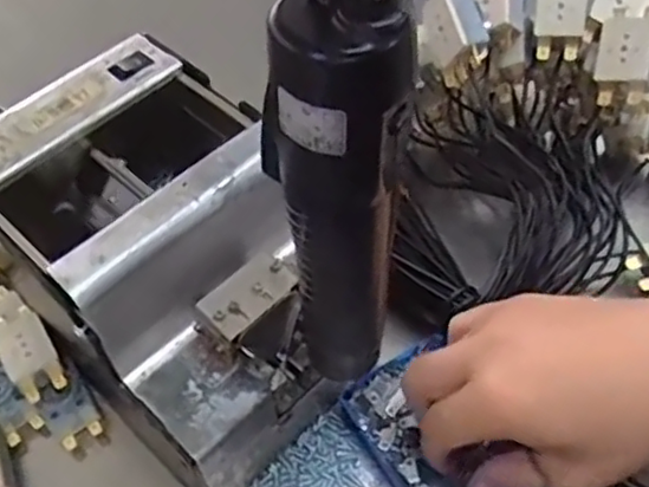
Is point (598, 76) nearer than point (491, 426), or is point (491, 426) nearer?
point (491, 426)

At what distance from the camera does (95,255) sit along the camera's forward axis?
11.82 inches

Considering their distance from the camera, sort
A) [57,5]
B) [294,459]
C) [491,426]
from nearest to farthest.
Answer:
[491,426] < [294,459] < [57,5]

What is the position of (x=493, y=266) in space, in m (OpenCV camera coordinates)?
(0.113, 0.015, 0.497)

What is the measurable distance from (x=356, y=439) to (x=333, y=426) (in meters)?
0.014

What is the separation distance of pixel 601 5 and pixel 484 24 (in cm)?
9.6

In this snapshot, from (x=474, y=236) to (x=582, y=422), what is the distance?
0.664 feet

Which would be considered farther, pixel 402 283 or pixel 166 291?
pixel 402 283

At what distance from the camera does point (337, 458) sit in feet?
1.289

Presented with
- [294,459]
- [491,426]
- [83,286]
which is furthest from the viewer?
[294,459]

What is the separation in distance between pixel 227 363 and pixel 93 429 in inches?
4.51

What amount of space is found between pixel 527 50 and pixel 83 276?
28.7cm

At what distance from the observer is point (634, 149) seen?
0.495 m

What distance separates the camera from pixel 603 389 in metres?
0.312

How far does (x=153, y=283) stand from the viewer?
1.183 ft

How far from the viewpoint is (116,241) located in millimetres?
304

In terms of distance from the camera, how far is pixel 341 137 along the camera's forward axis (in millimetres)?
193

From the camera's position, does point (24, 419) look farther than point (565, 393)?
Yes

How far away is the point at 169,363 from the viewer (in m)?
0.342

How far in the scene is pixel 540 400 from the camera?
31.9 centimetres

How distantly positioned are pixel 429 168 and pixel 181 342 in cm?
22.7

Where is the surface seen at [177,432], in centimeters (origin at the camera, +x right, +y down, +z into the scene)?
(-6.4, 8.3, 32.4)

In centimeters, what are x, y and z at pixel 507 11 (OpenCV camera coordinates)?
(10.2, -12.9, 40.8)
